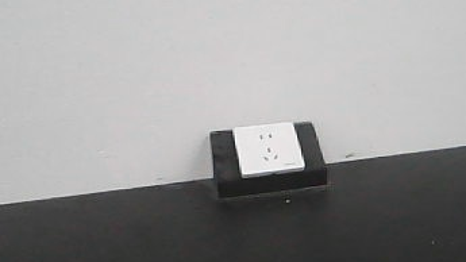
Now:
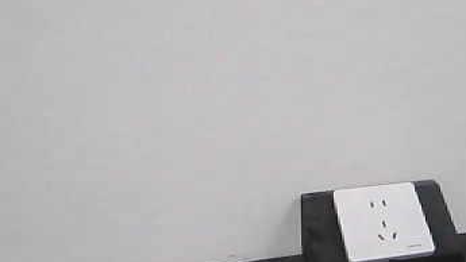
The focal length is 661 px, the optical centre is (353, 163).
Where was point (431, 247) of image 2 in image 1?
[302, 165]
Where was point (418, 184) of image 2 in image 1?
[297, 124]
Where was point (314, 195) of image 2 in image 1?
[219, 132]
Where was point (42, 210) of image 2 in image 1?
[13, 141]
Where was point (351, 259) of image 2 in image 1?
[243, 173]
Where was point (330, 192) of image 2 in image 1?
[231, 130]
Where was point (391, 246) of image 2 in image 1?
[272, 164]
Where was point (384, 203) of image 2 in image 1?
[270, 136]
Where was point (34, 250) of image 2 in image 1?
[7, 172]
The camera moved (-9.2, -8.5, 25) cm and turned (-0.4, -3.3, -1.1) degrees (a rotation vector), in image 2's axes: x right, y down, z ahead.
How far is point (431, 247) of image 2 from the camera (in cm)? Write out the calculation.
Same point in image 1: (302, 165)
Lens distortion: small
Without the rotation = (302, 165) rotated by (0.4, 3.3, 1.1) degrees = (340, 160)
Disparity in x = 340 - 431 = -91 px
Pixels from centre = 340 - 353 = -13 px
Depth = (focal length · move right - pixels from centre · move ahead) / disparity = (661 · (-9.2) - (-13) · 25) / (-91) = (-6081.2 - (-325)) / (-91) = -5756.2 / (-91) = 63.3 cm
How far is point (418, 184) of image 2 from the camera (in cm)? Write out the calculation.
Same point in image 1: (297, 124)
Lens distortion: small
Without the rotation = (297, 124) rotated by (0.4, 3.3, 1.1) degrees = (336, 119)
Disparity in x = 336 - 418 = -82 px
Pixels from centre = 336 - 353 = -17 px
Depth = (focal length · move right - pixels from centre · move ahead) / disparity = (661 · (-9.2) - (-17) · 25) / (-82) = (-6081.2 - (-425)) / (-82) = -5656.2 / (-82) = 69.0 cm
